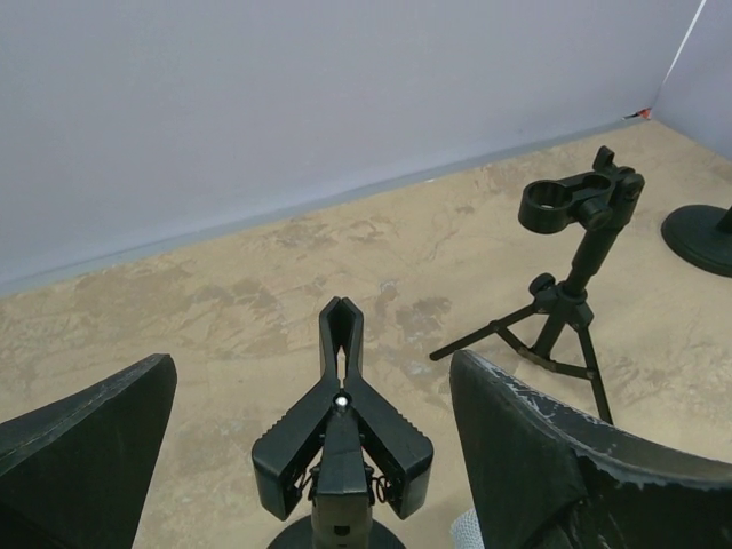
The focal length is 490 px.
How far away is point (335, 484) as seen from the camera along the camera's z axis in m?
0.132

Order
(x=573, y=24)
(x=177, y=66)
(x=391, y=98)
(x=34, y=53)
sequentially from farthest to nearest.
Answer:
(x=573, y=24)
(x=391, y=98)
(x=177, y=66)
(x=34, y=53)

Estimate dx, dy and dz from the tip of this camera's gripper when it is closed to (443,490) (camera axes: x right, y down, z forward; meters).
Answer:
(0.071, 0.130, 0.209)

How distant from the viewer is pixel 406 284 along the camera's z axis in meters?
0.501

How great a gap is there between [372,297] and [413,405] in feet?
0.398

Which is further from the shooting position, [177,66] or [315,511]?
[177,66]

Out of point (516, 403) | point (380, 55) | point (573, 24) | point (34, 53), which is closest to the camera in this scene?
point (516, 403)

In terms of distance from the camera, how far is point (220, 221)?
57.0 centimetres

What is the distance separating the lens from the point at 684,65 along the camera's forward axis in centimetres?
75.6

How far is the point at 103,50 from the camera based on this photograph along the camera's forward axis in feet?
1.335

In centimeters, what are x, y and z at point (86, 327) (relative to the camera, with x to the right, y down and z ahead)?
(-25.9, 4.9, 43.9)

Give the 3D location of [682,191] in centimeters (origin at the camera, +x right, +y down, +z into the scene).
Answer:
(39.9, -10.5, 63.9)

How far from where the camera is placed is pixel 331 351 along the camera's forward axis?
16.4cm

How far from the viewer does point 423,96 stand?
1.955ft

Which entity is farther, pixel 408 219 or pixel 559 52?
pixel 559 52

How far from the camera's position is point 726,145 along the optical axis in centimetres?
72.7

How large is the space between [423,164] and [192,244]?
32.2 cm

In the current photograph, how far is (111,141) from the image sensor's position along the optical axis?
45.8 centimetres

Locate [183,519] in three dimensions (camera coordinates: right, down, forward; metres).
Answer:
(-0.126, 0.170, 0.329)

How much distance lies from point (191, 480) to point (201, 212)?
1.016ft

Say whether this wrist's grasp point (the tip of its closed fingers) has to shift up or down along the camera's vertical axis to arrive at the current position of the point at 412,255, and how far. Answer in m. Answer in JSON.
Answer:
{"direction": "up", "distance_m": 0.046}

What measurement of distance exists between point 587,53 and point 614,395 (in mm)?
481

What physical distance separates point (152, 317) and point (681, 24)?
0.810 metres

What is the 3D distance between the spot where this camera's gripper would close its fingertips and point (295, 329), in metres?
0.309

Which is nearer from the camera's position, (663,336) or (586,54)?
(663,336)

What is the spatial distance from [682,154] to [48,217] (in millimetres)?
800

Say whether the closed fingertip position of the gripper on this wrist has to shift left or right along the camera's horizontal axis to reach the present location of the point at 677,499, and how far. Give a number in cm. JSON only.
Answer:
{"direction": "right", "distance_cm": 5.0}
